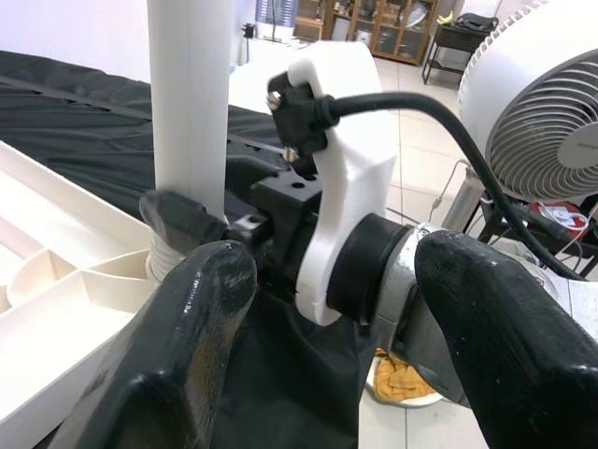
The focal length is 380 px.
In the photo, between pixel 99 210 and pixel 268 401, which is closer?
pixel 268 401

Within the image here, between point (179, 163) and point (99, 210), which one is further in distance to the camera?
point (99, 210)

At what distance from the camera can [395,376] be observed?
0.918 m

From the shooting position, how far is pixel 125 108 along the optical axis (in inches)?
18.37

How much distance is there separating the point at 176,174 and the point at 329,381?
0.138m

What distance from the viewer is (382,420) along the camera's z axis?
0.899 m

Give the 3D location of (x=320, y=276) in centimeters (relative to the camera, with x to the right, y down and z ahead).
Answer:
(0.6, 2.1, 15.4)

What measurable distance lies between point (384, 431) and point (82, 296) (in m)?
0.861

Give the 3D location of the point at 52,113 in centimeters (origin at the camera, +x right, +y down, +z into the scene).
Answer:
(-28.4, -12.2, 41.7)

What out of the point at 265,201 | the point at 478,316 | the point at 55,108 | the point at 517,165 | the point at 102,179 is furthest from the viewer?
the point at 517,165

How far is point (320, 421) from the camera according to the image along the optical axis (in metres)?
0.192

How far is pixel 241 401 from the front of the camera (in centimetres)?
19.1

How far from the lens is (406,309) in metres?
0.148

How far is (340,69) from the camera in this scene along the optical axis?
0.139m

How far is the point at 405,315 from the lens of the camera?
15.0cm

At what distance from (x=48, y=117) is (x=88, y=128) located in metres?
0.048

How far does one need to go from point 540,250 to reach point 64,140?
40.9 centimetres

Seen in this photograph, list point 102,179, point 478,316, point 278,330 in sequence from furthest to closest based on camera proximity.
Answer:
point 102,179 > point 278,330 > point 478,316

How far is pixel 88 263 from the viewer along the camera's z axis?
241 mm

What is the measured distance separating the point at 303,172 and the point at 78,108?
39.8cm

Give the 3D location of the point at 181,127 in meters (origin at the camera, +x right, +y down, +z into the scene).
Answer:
(-0.059, -0.045, 0.179)

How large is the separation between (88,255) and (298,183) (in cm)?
16.5

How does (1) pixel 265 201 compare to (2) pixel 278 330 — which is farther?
(2) pixel 278 330
